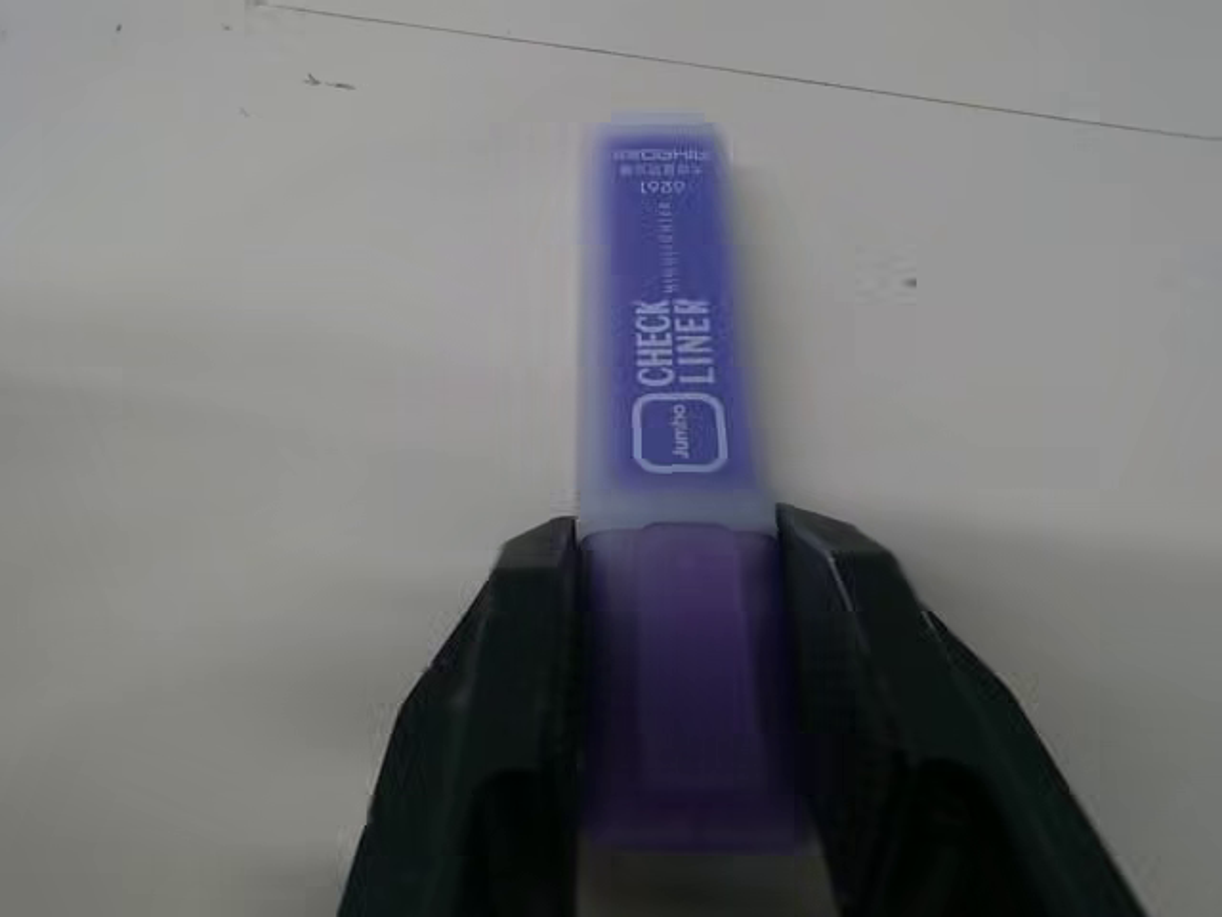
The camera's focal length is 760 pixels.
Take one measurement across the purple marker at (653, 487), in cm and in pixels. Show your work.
Physical size ≈ 2.1 cm
Endpoints: (580, 489), (760, 486)
Size in the image = √((760 − 580)² + (489 − 486)²) = 180 px
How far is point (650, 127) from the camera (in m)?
0.120
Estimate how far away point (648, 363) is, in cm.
9.8
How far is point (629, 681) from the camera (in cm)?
7.8
